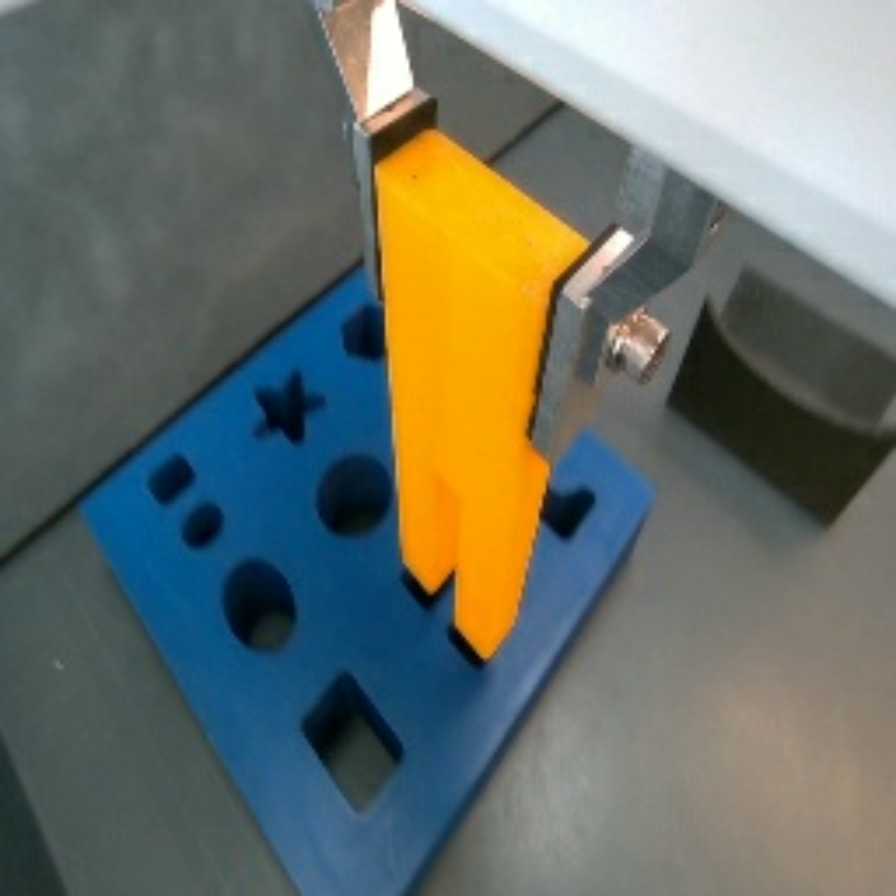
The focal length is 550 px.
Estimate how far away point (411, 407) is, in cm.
17.5
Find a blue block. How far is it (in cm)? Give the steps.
Location: (267, 509)
Edges: (140, 448), (521, 716)
Apparent size = √((521 − 140)² + (716 − 448)²) = 466 px
Physical size ≈ 24.1 cm
Distance from the camera = focal length × physical size / apparent size = 550 × 24.1 / 466 = 28.4 cm
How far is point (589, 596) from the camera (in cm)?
27.7
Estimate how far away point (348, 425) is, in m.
0.33
